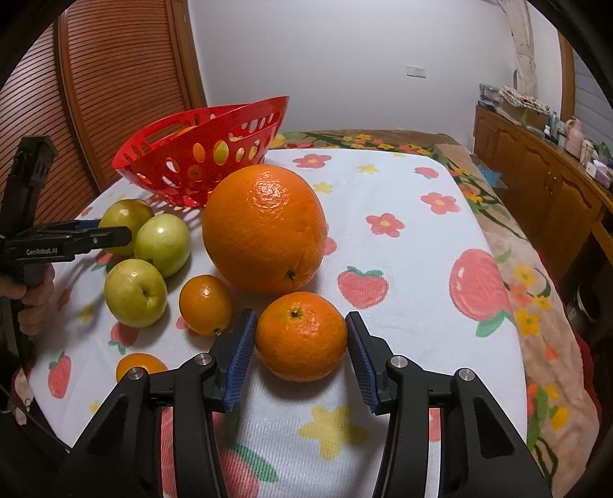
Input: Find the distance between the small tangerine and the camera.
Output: I'd say 97 millimeters.
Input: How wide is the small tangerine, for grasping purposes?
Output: About 43 millimeters, judging by the image.
